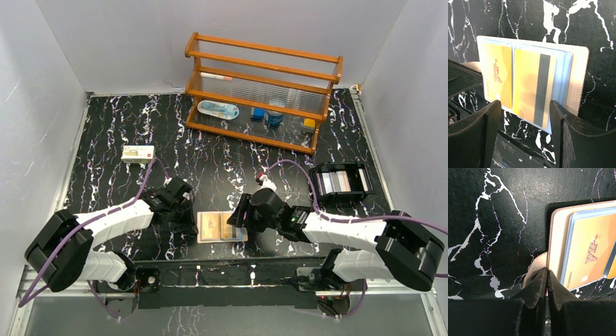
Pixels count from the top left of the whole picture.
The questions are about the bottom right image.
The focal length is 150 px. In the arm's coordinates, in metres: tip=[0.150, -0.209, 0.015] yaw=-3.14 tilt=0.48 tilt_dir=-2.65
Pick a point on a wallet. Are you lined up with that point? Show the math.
Wallet: pixel (558, 238)
Where the gripper would land: (546, 270)
Gap right in the image: about 0.008 m
Gap up in the image: about 0.040 m
Image right, in the arm's axes = (cos(yaw), sin(yaw)) = (cos(-3.14), sin(-3.14)) = (-1.000, -0.002)
Image up, in the arm's axes = (-sin(yaw), cos(yaw)) = (0.002, -1.000)
Move = gap right * image right + gap up * image up = 0.008 * (-1.000, -0.002) + 0.040 * (0.002, -1.000) = (-0.008, -0.040) m
Goal = tip + move = (0.150, -0.209) + (-0.008, -0.040) = (0.142, -0.249) m
Distance to move = sqrt((-0.008)^2 + (-0.040)^2) = 0.041 m
Lined up (within 0.02 m)? 0.041 >= 0.02, so no
